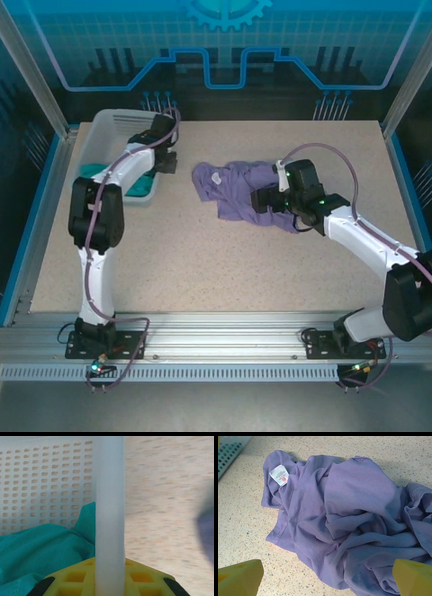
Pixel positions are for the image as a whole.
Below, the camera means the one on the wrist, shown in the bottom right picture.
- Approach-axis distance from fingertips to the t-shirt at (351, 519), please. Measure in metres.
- 0.073 m.
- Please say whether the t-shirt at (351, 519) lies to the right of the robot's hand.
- Yes.
